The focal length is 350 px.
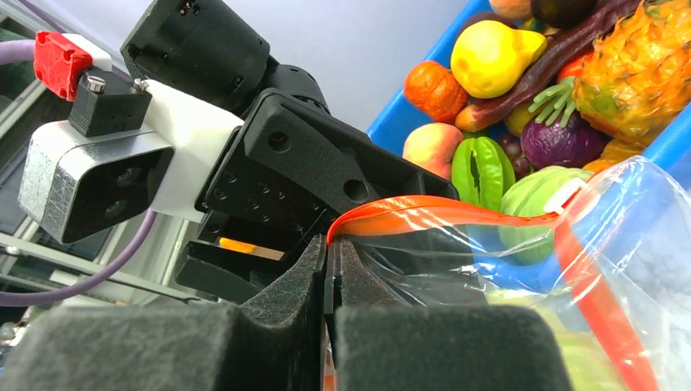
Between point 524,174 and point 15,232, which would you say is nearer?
point 524,174

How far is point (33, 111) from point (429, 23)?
86.45 inches

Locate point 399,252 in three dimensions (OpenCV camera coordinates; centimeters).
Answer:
(2.0, 2.1, 13.8)

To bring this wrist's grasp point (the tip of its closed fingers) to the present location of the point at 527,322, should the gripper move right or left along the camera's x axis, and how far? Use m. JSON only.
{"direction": "right", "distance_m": 0.024}

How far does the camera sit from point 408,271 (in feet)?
0.460

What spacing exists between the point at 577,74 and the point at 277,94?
1.059 ft

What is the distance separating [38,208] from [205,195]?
57 mm

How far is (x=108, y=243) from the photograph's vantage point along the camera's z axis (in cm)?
181.1

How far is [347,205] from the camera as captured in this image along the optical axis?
13.4 cm

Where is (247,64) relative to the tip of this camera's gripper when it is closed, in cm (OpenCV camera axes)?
(-4.8, -9.1, 4.2)

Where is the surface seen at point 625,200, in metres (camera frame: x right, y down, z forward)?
(0.153, 0.002, 0.193)

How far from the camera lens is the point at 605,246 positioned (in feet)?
0.616

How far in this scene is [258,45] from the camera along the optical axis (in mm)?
197

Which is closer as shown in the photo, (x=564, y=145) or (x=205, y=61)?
(x=205, y=61)

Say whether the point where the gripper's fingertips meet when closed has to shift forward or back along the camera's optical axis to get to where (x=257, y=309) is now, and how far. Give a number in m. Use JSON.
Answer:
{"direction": "back", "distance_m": 0.077}

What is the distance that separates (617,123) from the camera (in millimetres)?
276

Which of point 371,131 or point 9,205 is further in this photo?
point 9,205

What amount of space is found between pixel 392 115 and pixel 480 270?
333 millimetres

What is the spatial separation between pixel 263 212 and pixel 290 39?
1.559 feet

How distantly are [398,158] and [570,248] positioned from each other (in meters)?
0.113

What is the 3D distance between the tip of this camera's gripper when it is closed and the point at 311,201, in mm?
23

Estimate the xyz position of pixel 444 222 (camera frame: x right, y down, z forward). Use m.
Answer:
(0.038, 0.010, 0.140)

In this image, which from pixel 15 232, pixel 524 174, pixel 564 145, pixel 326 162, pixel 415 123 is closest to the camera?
pixel 326 162

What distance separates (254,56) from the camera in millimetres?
194

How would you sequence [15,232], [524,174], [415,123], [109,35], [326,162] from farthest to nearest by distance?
[15,232], [109,35], [415,123], [524,174], [326,162]

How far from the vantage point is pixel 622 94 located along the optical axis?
0.264m

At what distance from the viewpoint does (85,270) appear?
5.581ft
